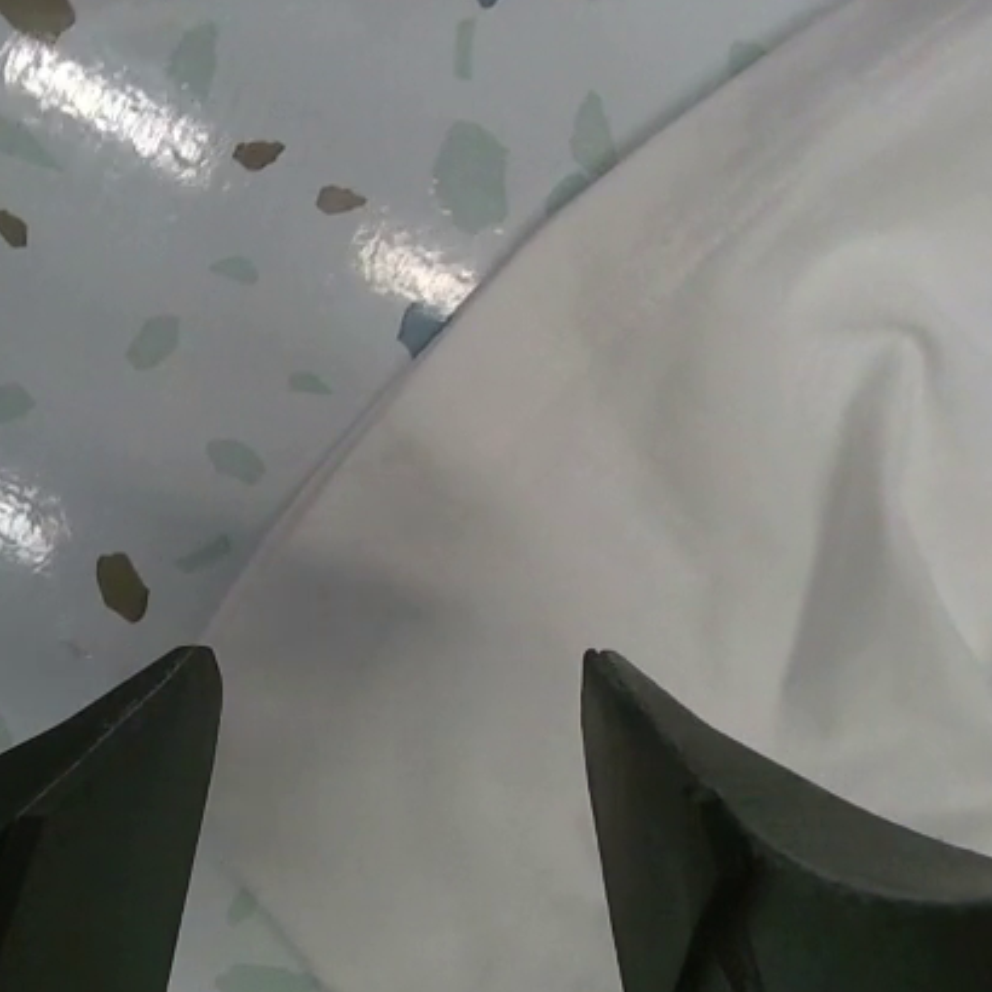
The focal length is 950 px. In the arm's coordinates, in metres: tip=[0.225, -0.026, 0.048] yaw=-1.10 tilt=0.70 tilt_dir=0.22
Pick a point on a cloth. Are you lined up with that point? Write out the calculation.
Cloth: pixel (823, 427)
Going straight down, the gripper lands at: (361, 602)
Offset right in the image ≈ 0.100 m
Offset up in the image ≈ 0.034 m
Image right, in the arm's axes = (cos(yaw), sin(yaw)) = (cos(-1.10), sin(-1.10)) = (0.454, -0.891)
Image up, in the arm's axes = (-sin(yaw), cos(yaw)) = (0.891, 0.454)
Move = offset right × image right + offset up × image up = 0.100 × (0.454, -0.891) + 0.034 × (0.891, 0.454) = (0.076, -0.074) m
Target = tip + move = (0.225, -0.026) + (0.076, -0.074) = (0.301, -0.100) m
Distance to move = √(0.076² + (-0.074)²) = 0.106 m
Lined up (within 0.02 m)? 0.106 ≥ 0.02, so no
